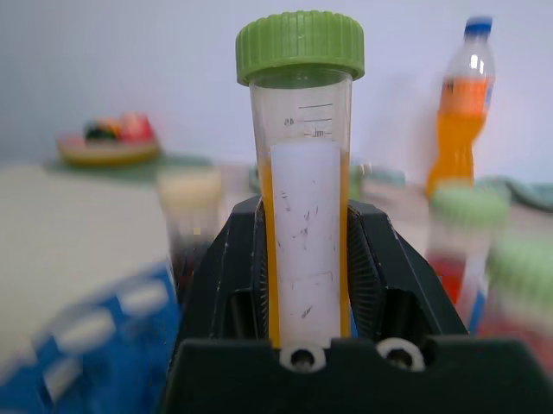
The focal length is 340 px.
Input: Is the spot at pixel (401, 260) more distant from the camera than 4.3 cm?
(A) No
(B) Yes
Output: B
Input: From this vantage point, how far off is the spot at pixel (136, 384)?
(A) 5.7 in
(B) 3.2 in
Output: A
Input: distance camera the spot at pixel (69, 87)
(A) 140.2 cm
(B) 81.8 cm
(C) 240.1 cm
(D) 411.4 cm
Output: B
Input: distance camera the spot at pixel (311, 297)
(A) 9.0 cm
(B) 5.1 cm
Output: A
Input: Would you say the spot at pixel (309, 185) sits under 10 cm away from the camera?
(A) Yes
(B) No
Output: A
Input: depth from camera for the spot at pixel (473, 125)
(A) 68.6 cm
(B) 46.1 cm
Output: B
